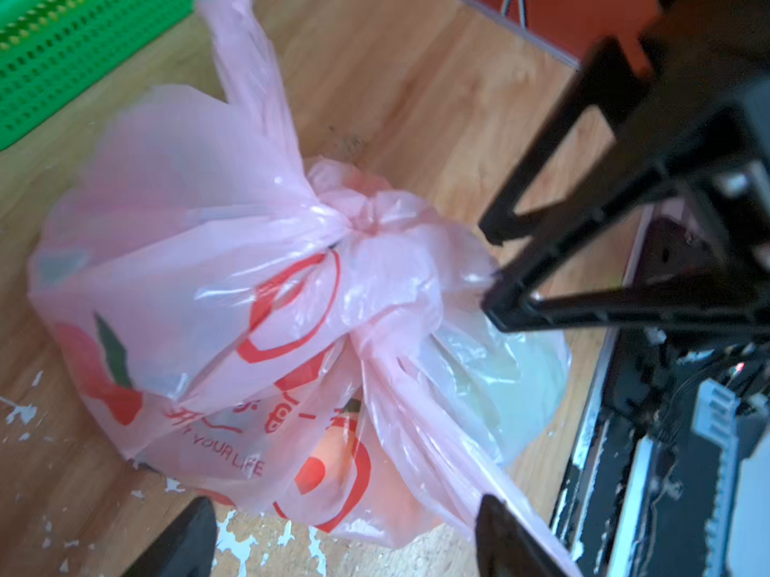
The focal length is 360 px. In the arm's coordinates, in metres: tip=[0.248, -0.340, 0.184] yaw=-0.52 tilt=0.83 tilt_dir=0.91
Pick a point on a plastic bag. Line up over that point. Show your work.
Plastic bag: at (289, 359)
Spot straight below the gripper: (310, 485)
Gap right in the picture ≈ -0.014 m
Gap up in the picture ≈ 0.047 m
Picture right, in the arm's axes = (cos(yaw), sin(yaw)) = (cos(-0.52), sin(-0.52)) = (0.868, -0.497)
Picture up, in the arm's axes = (-sin(yaw), cos(yaw)) = (0.497, 0.868)
Move = gap right × picture right + gap up × picture up = -0.014 × (0.868, -0.497) + 0.047 × (0.497, 0.868) = (0.011, 0.048) m
Goal = tip + move = (0.248, -0.340) + (0.011, 0.048) = (0.259, -0.292) m
Distance to move = √(0.011² + 0.048²) = 0.049 m
Lined up before moving (within 0.02 m)? 0.049 ≥ 0.02, so no
